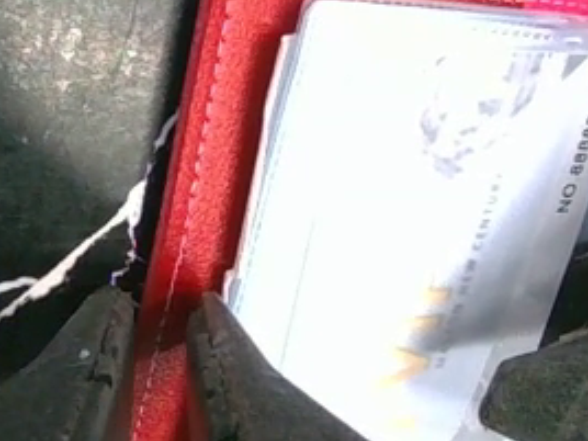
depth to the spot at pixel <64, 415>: 9.0 centimeters.
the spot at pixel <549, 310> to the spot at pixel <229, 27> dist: 8.8 centimeters.
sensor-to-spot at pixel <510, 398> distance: 15.6 centimeters.
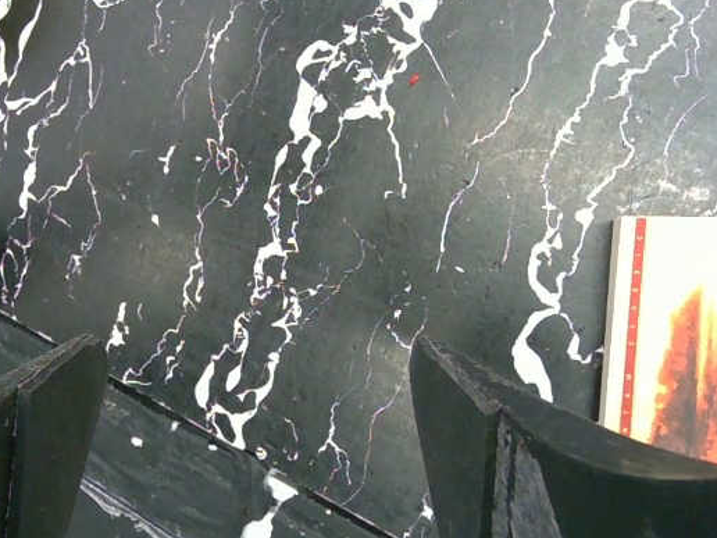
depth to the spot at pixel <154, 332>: 33.3 centimeters.
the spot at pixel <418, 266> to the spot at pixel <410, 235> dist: 1.5 centimeters.
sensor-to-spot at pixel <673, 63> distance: 26.5 centimeters.
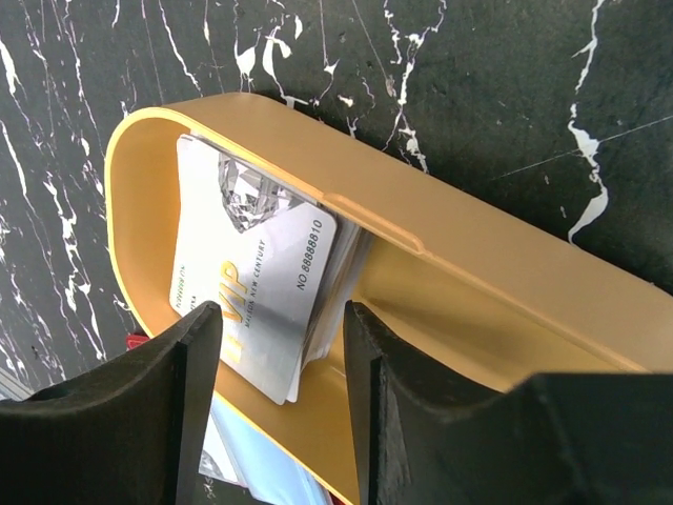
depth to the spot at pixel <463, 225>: 10.7 centimeters.
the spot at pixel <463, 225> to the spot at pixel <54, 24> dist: 20.9 centimeters.
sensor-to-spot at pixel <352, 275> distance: 15.4 centimeters.
